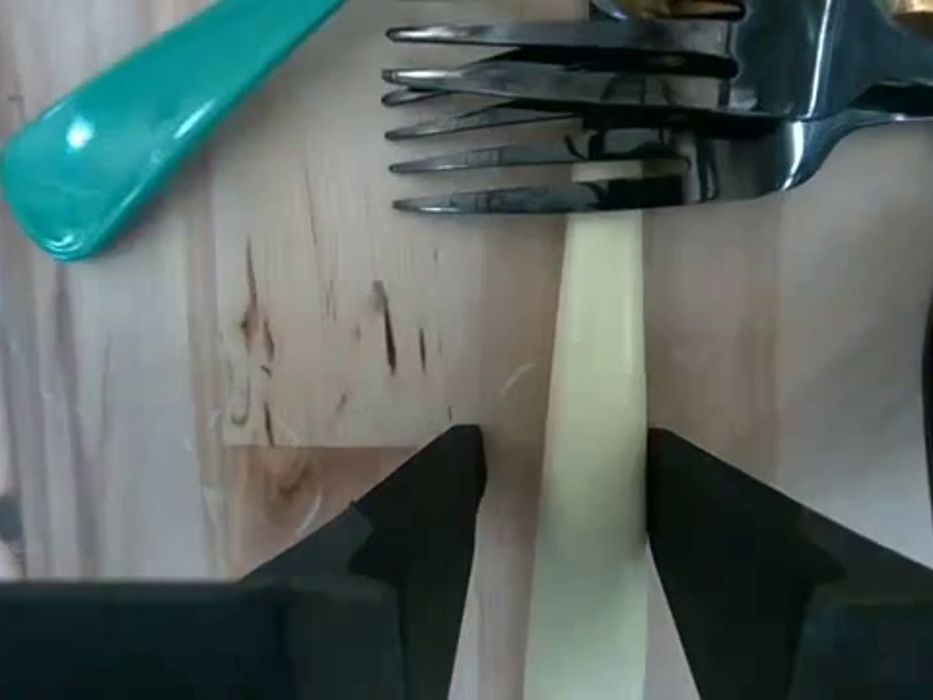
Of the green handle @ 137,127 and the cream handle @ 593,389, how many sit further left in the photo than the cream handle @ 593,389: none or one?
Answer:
One
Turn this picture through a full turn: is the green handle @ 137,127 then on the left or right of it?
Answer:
Left
